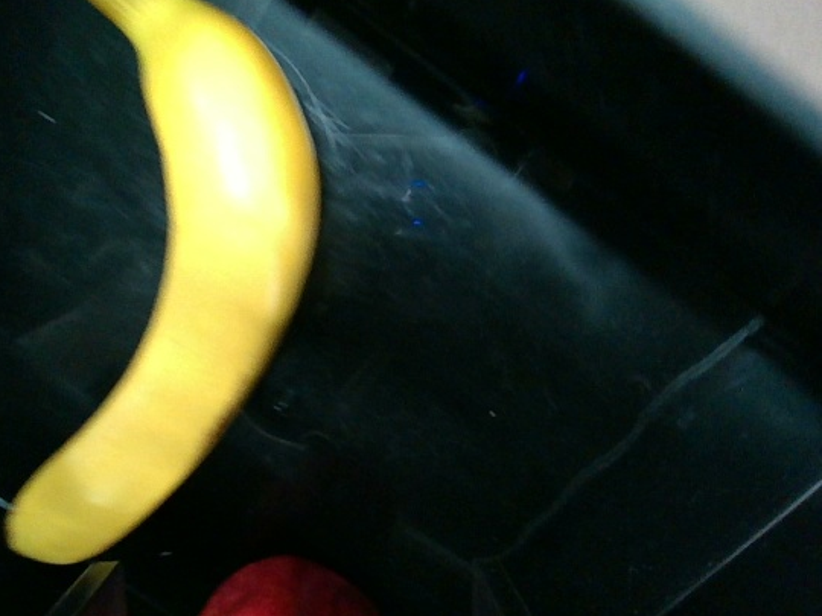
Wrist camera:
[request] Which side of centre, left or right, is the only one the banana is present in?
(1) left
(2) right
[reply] (1) left
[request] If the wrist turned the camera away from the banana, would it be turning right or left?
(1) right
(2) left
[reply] (1) right
